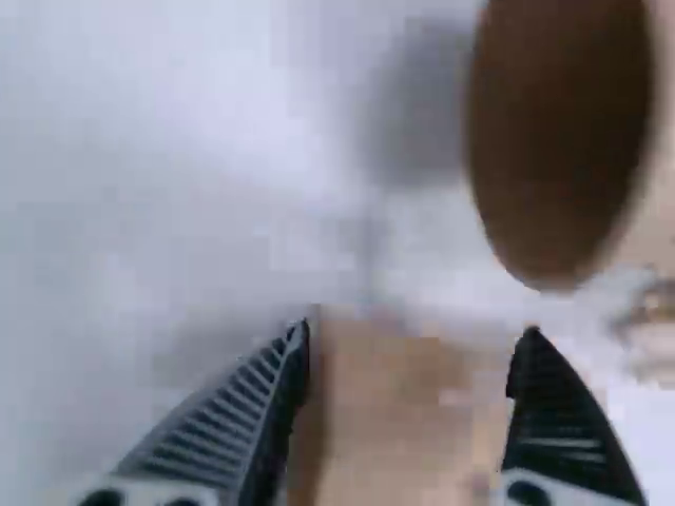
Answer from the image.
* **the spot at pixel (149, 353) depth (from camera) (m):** 0.177
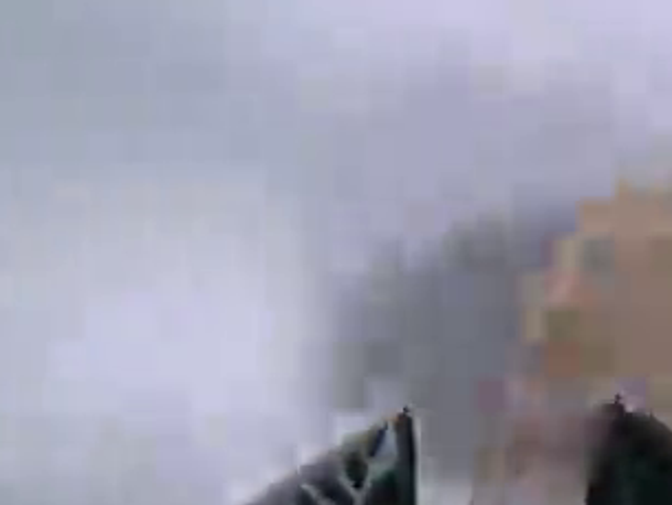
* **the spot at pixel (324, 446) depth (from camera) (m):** 0.188
